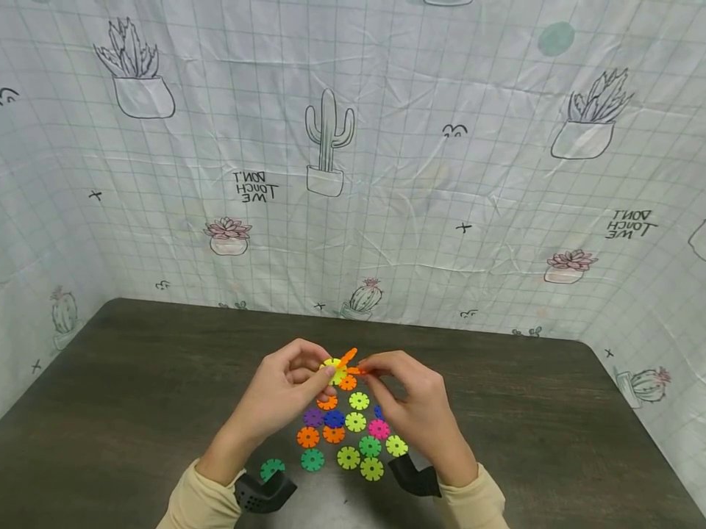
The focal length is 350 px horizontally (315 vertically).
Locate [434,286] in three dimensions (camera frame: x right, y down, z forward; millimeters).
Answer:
(154, 46, 674)

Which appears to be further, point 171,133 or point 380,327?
point 380,327

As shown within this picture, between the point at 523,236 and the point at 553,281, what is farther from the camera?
the point at 553,281

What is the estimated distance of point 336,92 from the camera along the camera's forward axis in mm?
464

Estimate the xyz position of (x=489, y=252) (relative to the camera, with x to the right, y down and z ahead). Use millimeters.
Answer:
(236, -24, 621)

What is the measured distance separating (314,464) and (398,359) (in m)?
0.250

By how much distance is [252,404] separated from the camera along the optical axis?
0.349 meters

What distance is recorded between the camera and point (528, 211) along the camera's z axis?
1.877ft

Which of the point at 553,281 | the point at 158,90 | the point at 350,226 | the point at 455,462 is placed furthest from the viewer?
the point at 553,281

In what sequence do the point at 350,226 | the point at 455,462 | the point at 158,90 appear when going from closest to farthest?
the point at 455,462 < the point at 158,90 < the point at 350,226

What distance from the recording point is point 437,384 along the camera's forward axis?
36.5 cm

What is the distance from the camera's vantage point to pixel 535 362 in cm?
69.2

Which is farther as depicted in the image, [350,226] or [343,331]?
[343,331]

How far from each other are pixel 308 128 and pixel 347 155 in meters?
0.069

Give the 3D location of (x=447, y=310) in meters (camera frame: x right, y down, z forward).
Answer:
(0.188, 0.102, 0.711)

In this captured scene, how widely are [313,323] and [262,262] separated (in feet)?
0.569

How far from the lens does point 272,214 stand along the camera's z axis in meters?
0.599

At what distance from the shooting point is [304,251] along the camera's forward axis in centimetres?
64.2

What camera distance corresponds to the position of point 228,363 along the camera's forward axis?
2.018ft

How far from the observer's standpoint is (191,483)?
32.1 centimetres

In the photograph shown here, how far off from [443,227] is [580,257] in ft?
0.810

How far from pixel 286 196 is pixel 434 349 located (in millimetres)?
425

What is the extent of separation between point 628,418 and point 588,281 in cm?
26.2
